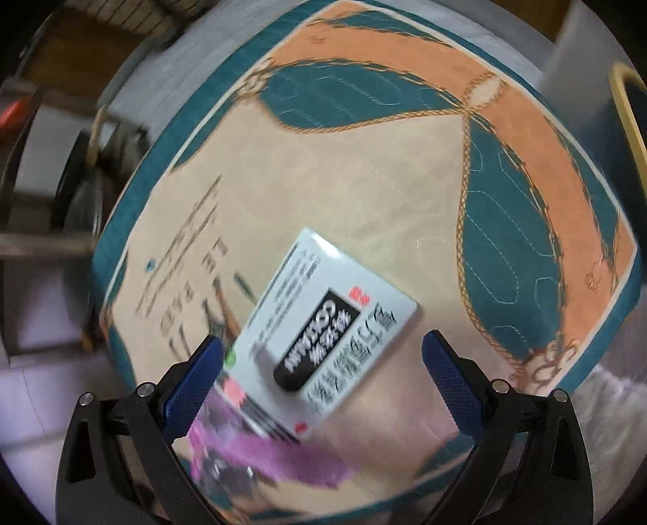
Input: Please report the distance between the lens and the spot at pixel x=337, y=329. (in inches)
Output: I'd say 4.7 inches.
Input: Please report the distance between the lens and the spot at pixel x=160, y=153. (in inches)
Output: I'd say 7.5 inches.
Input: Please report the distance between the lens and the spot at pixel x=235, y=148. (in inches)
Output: I'd say 6.4 inches.
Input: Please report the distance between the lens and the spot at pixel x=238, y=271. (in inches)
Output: I'd say 6.3 inches.
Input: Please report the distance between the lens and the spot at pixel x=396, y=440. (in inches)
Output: I'd say 4.8 inches.
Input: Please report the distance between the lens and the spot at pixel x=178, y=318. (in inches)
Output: I'd say 7.1 inches.
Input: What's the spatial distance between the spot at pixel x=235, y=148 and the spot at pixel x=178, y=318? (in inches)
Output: About 5.7 inches apart.
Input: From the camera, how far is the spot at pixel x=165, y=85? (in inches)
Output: 22.0 inches, roughly.
